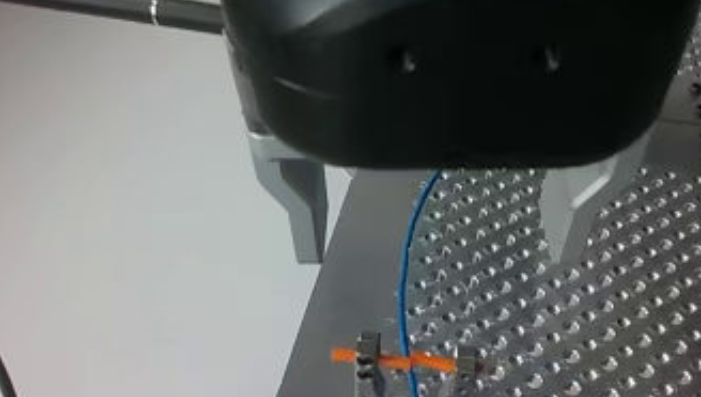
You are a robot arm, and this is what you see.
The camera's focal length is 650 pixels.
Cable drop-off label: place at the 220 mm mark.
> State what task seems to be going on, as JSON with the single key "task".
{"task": "handling or routing a cable"}
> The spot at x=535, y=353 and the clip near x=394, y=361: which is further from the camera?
the spot at x=535, y=353
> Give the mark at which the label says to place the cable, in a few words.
The 220 mm mark
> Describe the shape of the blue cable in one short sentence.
It is long and thin with a gentle curve.
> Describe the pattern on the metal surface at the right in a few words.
Rows of small round holes
